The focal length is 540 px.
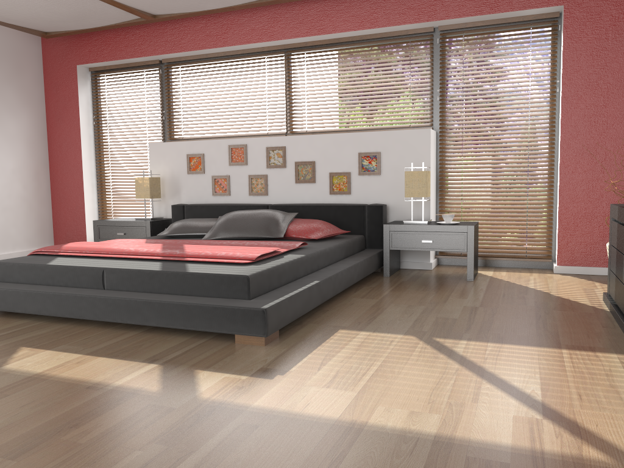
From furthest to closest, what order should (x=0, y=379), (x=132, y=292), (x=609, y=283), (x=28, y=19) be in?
(x=28, y=19) → (x=609, y=283) → (x=132, y=292) → (x=0, y=379)

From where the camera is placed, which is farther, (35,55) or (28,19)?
(35,55)

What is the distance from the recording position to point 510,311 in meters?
3.16

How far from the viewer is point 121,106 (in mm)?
6025

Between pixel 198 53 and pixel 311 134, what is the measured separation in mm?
1500

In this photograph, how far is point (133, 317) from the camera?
2.80 metres

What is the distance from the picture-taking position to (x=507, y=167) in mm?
4670

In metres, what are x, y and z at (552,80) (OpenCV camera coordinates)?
(1.96, -1.26, 4.41)

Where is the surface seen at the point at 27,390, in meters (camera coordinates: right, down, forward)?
(-1.08, 0.60, 2.05)

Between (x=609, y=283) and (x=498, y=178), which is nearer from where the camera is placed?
(x=609, y=283)

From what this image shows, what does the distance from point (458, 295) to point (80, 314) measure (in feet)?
7.68

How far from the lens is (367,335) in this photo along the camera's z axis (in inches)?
107

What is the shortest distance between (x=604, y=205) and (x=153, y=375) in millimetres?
3639

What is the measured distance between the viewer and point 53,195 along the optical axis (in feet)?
20.6

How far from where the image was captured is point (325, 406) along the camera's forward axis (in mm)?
1859

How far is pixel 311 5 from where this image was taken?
16.2 ft

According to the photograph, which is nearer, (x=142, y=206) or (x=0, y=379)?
(x=0, y=379)

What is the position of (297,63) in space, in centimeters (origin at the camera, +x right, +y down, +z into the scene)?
(-14, -165, 521)

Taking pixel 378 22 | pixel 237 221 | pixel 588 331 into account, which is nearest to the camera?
pixel 588 331

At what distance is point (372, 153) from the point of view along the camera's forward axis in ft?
15.6

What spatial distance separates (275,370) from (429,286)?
6.56 ft

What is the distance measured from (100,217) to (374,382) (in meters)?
5.09

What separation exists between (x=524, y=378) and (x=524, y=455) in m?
0.63
